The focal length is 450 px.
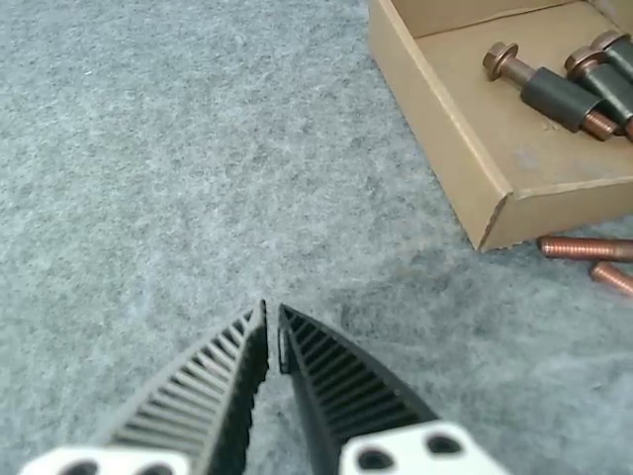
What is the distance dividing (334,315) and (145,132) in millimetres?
136

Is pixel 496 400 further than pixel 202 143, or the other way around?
pixel 202 143

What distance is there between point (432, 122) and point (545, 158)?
5.9 cm

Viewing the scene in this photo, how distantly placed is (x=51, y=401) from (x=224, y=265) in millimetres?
83

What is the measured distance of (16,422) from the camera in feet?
0.561

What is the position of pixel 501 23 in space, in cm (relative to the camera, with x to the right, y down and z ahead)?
(10.4, -12.2, 24.9)

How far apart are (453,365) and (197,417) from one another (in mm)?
112

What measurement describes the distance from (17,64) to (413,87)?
0.224 m

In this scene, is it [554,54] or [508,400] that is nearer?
[508,400]

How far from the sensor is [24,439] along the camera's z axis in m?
0.168

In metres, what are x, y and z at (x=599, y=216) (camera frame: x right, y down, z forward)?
(0.115, -0.010, 0.180)

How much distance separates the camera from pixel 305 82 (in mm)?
235

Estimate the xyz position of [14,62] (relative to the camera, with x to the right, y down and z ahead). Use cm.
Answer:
(-17.3, -10.3, 25.6)

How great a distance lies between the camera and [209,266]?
192 mm

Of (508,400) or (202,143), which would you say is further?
(202,143)

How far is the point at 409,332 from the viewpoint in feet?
0.570

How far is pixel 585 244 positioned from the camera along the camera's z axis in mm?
177

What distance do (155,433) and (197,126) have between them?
0.177 m

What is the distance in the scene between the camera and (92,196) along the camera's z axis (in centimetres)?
21.3

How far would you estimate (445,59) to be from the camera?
0.241m

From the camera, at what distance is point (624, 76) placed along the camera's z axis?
0.679 feet
